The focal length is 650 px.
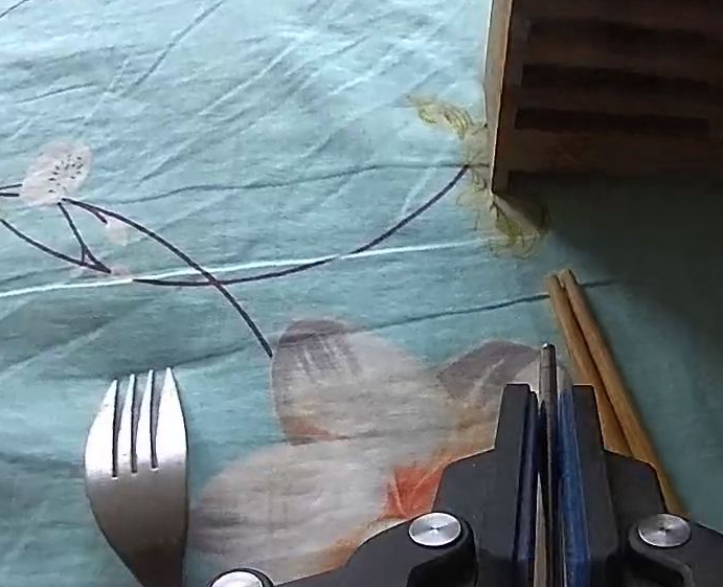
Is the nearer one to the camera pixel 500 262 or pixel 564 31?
pixel 564 31

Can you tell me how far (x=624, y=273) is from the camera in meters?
0.176

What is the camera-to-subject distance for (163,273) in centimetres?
18.7

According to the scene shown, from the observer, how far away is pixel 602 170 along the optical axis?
18.7 centimetres

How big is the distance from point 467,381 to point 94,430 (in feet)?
0.325

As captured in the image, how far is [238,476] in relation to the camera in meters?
0.153

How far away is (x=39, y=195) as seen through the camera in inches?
8.21

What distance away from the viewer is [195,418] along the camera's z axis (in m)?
0.163

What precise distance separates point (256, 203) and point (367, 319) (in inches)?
2.15

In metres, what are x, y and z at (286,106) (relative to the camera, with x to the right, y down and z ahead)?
(-0.029, -0.065, 0.222)

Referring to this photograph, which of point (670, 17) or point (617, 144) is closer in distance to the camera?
point (670, 17)

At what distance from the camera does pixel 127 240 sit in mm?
195

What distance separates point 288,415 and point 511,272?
74 mm

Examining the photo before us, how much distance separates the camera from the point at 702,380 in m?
0.156

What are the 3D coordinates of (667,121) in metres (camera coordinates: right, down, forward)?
(0.087, -0.050, 0.166)

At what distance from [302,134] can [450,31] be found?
7.9 centimetres

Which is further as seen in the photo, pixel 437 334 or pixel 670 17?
pixel 437 334
